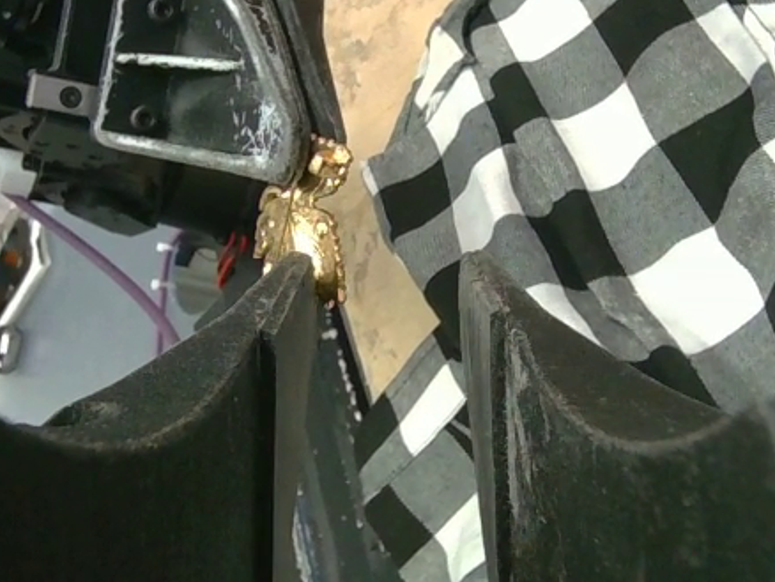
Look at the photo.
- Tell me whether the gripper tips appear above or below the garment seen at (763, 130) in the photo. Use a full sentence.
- The gripper tips appear below the garment seen at (763, 130) in the photo.
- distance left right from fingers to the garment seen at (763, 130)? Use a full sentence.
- To be in line with the garment seen at (763, 130), the fingertips should slide 12.8 cm right.
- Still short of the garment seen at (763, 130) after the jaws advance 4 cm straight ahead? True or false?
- true
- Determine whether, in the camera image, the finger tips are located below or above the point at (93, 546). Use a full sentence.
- The finger tips appear above the point at (93, 546) in the camera image.
